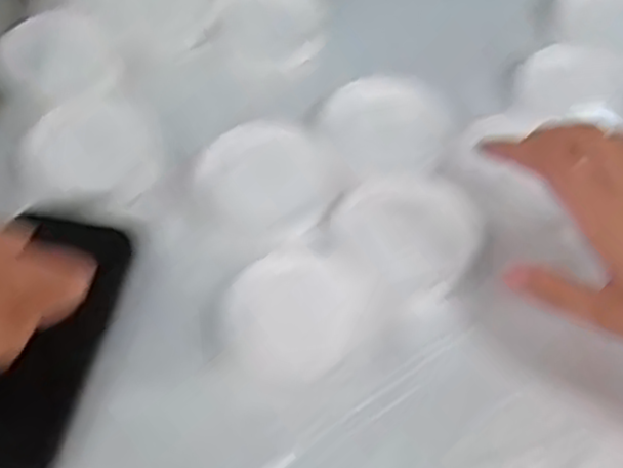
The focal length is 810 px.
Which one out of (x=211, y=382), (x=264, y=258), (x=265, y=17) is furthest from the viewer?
(x=265, y=17)

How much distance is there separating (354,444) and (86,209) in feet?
0.674

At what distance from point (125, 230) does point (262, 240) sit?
7.9 cm

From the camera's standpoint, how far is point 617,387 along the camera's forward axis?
429 mm

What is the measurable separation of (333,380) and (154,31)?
0.932ft

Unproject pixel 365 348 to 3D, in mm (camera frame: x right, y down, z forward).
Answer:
(28, 60, 424)

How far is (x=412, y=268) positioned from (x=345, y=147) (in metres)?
0.090

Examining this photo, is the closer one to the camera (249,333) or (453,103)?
(249,333)

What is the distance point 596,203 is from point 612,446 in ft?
0.409

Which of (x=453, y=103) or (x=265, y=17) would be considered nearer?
(x=453, y=103)

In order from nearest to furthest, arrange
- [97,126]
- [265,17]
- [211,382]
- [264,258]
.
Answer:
[211,382], [264,258], [97,126], [265,17]

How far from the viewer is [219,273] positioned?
0.444 metres

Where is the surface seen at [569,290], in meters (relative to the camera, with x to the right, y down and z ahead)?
(0.124, 0.027, 0.391)

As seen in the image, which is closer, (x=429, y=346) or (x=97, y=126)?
(x=429, y=346)

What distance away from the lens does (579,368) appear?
0.431 metres

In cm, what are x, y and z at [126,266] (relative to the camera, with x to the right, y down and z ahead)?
(-10.3, 1.8, 45.0)

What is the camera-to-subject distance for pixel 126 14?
56.5 centimetres

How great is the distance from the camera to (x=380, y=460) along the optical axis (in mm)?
393

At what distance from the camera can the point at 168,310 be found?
43.0cm

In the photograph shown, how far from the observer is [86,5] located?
566 mm

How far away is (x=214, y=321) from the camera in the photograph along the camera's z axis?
428mm

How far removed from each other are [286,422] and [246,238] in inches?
4.27

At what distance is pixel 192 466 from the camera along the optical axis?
14.91 inches
